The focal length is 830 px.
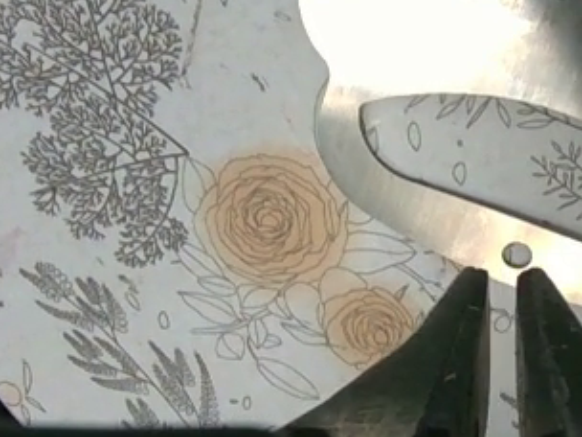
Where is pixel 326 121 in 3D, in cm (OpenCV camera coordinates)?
(1.0, -2.5, 22.1)

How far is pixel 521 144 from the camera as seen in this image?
20.9 centimetres

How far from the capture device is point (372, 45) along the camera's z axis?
0.208 meters

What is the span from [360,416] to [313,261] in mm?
154

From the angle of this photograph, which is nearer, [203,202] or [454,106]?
[454,106]

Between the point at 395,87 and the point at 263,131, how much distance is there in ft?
0.127

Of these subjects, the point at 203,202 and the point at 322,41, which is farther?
the point at 203,202

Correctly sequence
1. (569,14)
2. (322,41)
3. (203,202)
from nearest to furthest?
(569,14)
(322,41)
(203,202)

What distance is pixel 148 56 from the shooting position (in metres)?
0.230

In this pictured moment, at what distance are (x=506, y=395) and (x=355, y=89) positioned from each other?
9.9 centimetres

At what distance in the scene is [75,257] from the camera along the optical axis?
25.8cm

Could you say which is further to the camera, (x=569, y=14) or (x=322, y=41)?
(x=322, y=41)

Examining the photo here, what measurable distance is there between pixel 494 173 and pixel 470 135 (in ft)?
0.040

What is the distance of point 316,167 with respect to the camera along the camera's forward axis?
22.8cm

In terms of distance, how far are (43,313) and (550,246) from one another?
149 mm

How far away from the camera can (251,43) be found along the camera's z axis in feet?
0.724

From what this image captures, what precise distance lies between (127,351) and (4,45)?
9.2 centimetres

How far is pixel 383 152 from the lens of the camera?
0.725ft

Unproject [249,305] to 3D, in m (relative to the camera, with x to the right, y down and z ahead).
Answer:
(-0.010, 0.025, 0.248)

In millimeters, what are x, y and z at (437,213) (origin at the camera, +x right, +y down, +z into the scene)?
(39, -1, 222)

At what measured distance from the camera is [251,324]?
0.250 metres

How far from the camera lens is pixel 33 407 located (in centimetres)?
28.1

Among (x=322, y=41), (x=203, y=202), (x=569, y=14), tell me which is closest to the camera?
(x=569, y=14)
